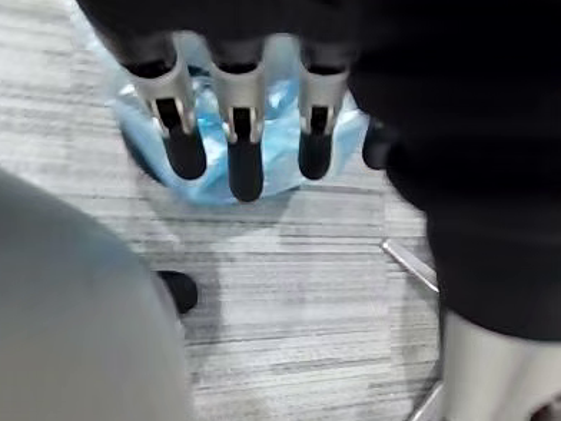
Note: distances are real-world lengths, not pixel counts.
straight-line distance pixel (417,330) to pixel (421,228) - 0.175 m
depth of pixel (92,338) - 0.126 m
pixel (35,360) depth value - 0.104 m
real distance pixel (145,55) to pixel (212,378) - 0.530 m
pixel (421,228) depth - 0.746 m
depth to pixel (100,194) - 0.558 m
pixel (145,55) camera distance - 0.113 m
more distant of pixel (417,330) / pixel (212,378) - Pixel (417,330)
